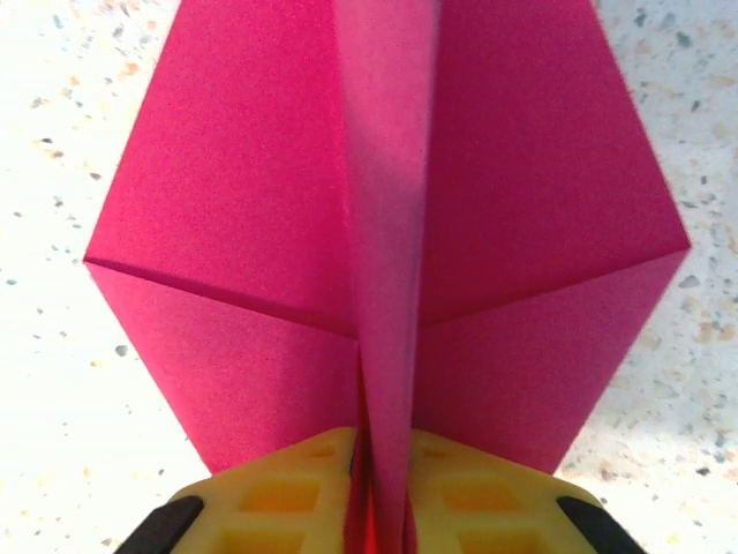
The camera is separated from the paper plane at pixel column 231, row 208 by 8 centimeters.
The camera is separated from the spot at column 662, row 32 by 8 centimeters.
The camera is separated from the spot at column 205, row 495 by 6 centimeters.
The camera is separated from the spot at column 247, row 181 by 8 centimeters.
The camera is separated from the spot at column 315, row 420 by 9 centimeters.
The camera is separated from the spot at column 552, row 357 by 8 centimeters.
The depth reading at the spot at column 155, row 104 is 8 centimeters.
